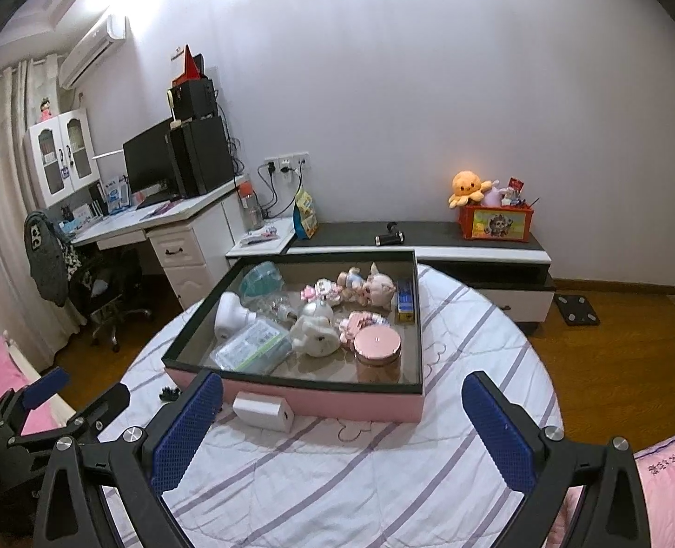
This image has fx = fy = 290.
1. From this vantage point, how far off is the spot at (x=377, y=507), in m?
Around 0.171 m.
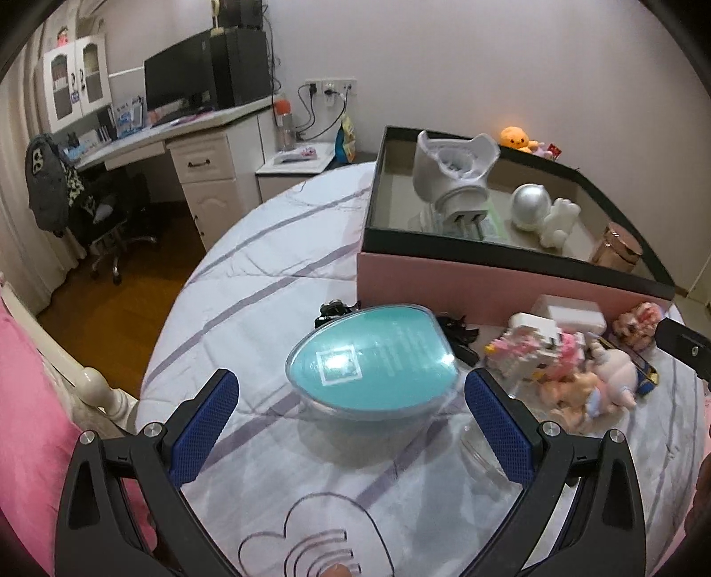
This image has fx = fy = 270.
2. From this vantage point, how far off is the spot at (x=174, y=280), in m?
Around 1.219 m.
